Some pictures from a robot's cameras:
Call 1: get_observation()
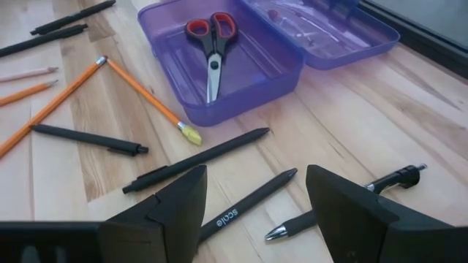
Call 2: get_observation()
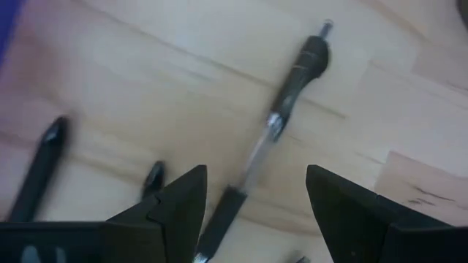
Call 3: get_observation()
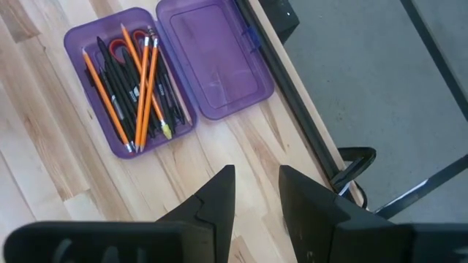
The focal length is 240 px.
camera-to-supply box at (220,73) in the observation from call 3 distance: 41.9 centimetres
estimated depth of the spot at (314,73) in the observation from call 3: 135.9 centimetres
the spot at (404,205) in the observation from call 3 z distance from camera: 136.8 centimetres
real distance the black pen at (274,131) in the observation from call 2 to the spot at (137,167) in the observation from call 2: 7.2 centimetres
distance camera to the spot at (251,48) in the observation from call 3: 42.8 centimetres
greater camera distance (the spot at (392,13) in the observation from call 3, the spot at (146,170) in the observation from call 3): The spot at (392,13) in the observation from call 3
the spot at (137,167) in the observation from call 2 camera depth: 12.1 centimetres
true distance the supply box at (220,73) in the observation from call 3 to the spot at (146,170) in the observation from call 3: 20.6 centimetres
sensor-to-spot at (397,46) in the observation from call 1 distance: 30.3 centimetres
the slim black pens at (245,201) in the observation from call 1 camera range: 19.3 centimetres
